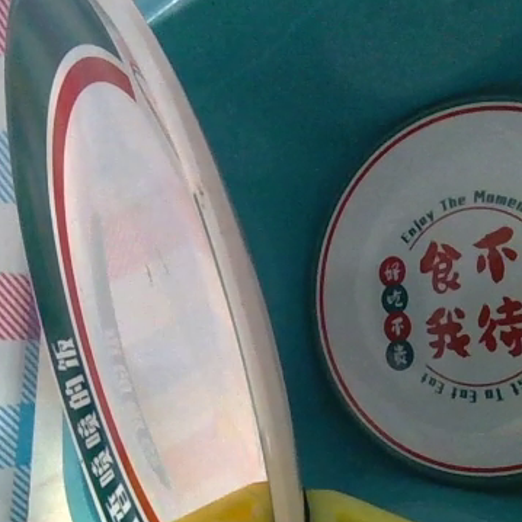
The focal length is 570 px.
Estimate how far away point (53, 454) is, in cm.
66.3
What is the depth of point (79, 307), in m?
0.20
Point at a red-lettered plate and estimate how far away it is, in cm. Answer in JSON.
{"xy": [498, 288], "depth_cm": 26.5}
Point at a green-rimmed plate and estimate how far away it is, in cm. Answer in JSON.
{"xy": [140, 332], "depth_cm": 18.2}
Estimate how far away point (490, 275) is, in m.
0.27
